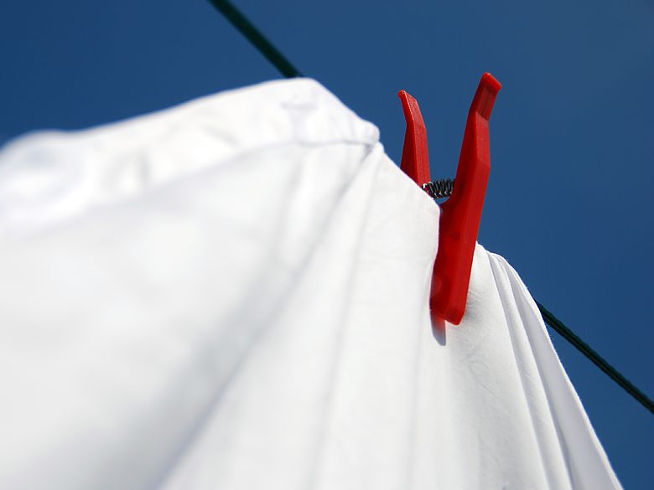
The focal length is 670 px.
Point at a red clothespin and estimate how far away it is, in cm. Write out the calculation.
Position in the image: (459, 198)
Edges: (452, 322), (485, 73)
Size in pixels = √((485 − 452)² + (322 − 73)²) = 251 px
Real size ≈ 6.3 cm
Depth = focal length × real size ÷ size in pixels = 670 × 6.3 ÷ 251 = 16.8 cm
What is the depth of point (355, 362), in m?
0.130
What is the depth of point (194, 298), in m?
0.100
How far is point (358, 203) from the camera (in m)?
0.131
